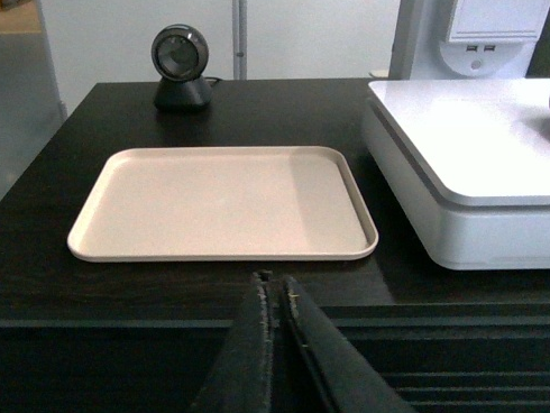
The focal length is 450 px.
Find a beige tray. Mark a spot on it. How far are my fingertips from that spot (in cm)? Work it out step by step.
Where the fingertips would meet: pixel (271, 286), depth ≈ 10.0 cm
Beige tray: pixel (159, 202), depth ≈ 51.6 cm
Forward = object depth − fingertip depth = 51.6 − 10.0 = 41.6 cm
Right of the fingertips ≈ -9.1 cm
Down from the fingertips ≈ -0.2 cm
Distance = √(forward² + right² + down²) = √(41.6² + (-9.1)² + (-0.2)²) = 42.6 cm
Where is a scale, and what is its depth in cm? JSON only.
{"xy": [471, 219], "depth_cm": 36.1}
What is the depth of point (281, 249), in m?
0.436
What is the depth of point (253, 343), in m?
0.073
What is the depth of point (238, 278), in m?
0.408
